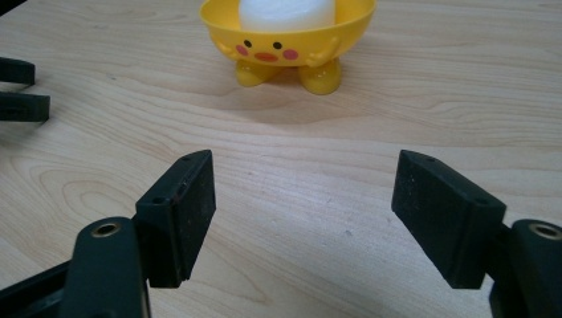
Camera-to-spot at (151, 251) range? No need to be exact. 7 cm.
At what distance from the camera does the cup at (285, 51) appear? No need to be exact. 18 cm.
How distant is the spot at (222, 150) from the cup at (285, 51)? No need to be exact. 8 cm.
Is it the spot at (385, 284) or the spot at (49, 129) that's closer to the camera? The spot at (385, 284).
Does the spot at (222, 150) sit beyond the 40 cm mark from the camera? No.
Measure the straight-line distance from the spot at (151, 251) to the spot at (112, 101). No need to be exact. 24 cm.
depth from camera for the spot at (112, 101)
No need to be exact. 26 cm.
